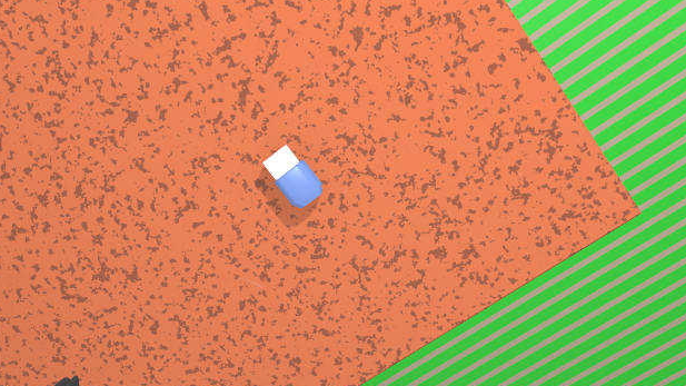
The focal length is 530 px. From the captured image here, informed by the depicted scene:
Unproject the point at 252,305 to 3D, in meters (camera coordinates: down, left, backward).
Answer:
(0.093, 0.075, -0.440)

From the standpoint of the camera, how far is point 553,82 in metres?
0.385

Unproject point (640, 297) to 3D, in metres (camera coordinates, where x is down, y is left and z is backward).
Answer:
(0.270, -0.771, -1.381)

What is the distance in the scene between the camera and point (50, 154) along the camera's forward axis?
420 millimetres

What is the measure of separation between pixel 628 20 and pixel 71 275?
1271 millimetres

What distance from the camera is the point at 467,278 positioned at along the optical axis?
16.67 inches

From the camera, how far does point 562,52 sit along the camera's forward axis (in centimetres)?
125.4

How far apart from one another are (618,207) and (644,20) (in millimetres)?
1038

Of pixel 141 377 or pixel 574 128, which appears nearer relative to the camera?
pixel 574 128

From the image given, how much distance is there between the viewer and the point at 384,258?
1.390ft

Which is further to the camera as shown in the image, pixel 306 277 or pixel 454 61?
pixel 306 277

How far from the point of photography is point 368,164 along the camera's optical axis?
407mm

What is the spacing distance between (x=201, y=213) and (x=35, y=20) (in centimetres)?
18.9

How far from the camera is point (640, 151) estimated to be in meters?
1.295

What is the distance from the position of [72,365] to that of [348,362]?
0.241 metres

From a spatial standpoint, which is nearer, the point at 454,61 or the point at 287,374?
the point at 454,61

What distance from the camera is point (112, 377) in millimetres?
464
